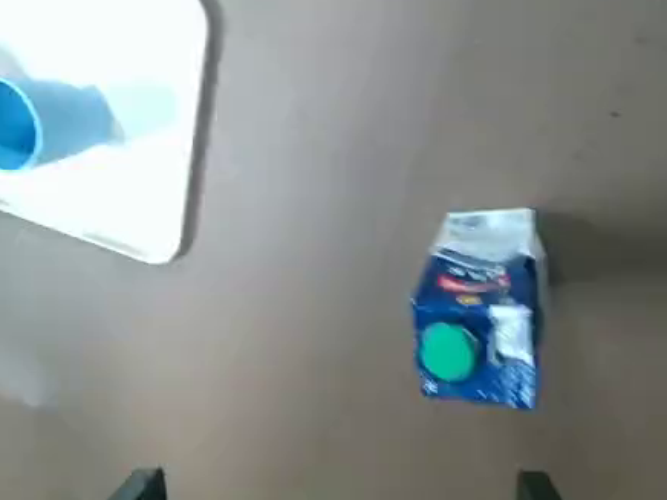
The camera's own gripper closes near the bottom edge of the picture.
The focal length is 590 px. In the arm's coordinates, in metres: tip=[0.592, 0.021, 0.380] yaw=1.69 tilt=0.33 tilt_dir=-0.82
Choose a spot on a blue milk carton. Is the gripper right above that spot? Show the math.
Blue milk carton: pixel (476, 301)
Spot straight below the gripper: (489, 202)
Offset right in the image ≈ 0.015 m, ignoring height (the point only appears left of the landing spot because of the viewpoint)
Offset up in the image ≈ -0.011 m
Image right, in the arm's axes = (cos(yaw), sin(yaw)) = (cos(1.69), sin(1.69)) = (-0.119, 0.993)
Image up, in the arm's axes = (-sin(yaw), cos(yaw)) = (-0.993, -0.119)
Move = offset right × image right + offset up × image up = 0.015 × (-0.119, 0.993) + (-0.011) × (-0.993, -0.119) = (0.009, 0.016) m
Goal = tip + move = (0.592, 0.021) + (0.009, 0.016) = (0.601, 0.037) m
Distance to move = √(0.009² + 0.016²) = 0.018 m
Lined up (within 0.02 m)? 0.018 < 0.02, so yes
